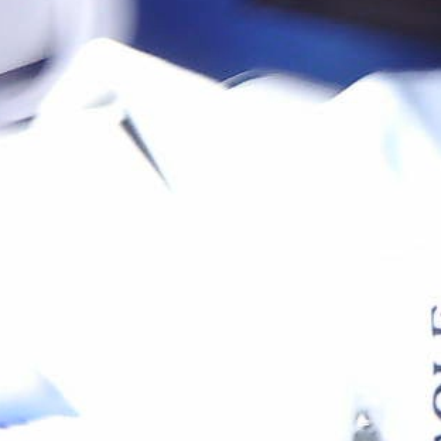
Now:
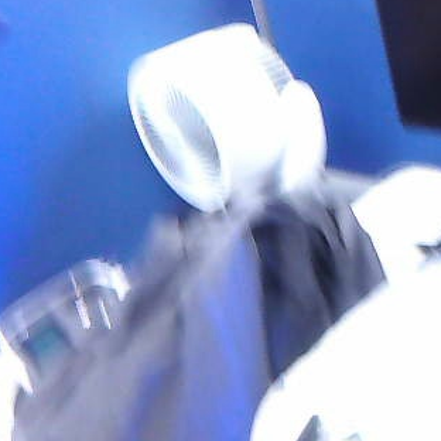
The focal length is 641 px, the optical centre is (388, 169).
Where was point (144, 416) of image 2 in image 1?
out of view
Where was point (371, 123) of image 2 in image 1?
[212, 7]
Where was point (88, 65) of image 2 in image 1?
out of view
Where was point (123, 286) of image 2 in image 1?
out of view
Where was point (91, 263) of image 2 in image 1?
out of view
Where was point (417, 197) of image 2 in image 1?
[271, 110]
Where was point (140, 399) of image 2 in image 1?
out of view
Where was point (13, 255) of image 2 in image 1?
out of view
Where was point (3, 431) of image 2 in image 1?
out of view
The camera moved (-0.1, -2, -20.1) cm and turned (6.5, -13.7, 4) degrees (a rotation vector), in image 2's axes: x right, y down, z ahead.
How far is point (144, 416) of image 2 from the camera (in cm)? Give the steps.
Match in image 1: out of view, so can't triangulate
Estimated depth ≈ 53.4 cm
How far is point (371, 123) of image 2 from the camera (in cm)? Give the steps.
Match in image 1: (212, 7)
Lens distortion: small
Corrected for the turn = (212, 7) rotated by (-6.5, 13.7, -4) degrees = (364, 94)
Disparity in y = 94 − 123 = -29 px
Pixels from centre = 94 − 169 = -75 px
Depth = (focal length × move down − pixels from centre × move ahead) / disparity = (641 × (-2) − (-75) × (-20.1)) / (-29) = (-1282 − 1507.5) / (-29) = -2789.5 / (-29) = 96.2 cm
